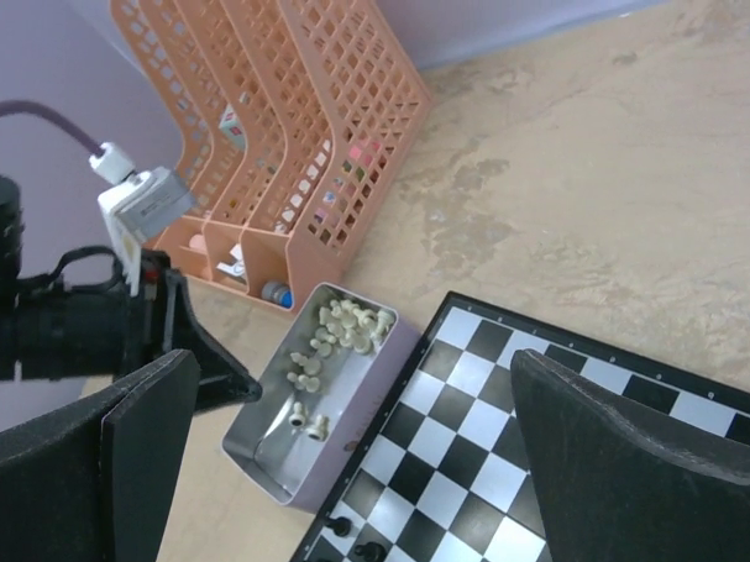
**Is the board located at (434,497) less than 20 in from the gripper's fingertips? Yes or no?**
yes

